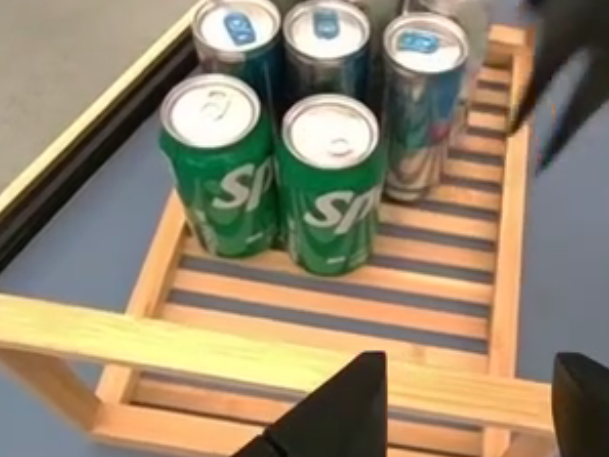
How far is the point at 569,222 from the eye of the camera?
495 mm

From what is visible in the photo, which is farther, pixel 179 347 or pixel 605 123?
pixel 605 123

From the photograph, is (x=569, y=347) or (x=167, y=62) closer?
(x=569, y=347)

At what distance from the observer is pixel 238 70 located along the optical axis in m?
0.41

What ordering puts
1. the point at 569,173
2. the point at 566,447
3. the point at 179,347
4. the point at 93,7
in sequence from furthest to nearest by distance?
the point at 93,7
the point at 569,173
the point at 179,347
the point at 566,447

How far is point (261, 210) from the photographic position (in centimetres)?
43.5

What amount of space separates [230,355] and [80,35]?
178.0 cm

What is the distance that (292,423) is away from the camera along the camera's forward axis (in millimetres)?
79

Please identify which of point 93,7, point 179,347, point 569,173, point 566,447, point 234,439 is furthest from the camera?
point 93,7

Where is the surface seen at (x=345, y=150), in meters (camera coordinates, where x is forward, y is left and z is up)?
(0.380, -0.024, 0.044)

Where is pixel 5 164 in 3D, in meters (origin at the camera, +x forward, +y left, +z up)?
(1.645, 0.673, 0.142)

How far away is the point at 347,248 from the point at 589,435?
354mm

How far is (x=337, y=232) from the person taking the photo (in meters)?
0.42

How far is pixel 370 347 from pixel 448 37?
0.21 metres

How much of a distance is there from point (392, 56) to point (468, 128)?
0.540 ft

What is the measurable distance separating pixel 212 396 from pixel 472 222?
0.736ft

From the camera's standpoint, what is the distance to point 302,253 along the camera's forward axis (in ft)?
1.47

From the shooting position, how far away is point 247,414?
423mm

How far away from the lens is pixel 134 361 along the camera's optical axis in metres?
0.28

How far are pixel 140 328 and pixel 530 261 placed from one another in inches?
12.03

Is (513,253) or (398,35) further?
(513,253)

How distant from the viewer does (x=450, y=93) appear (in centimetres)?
41.4

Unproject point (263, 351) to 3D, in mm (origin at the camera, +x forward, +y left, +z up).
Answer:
(274, 16, -50)
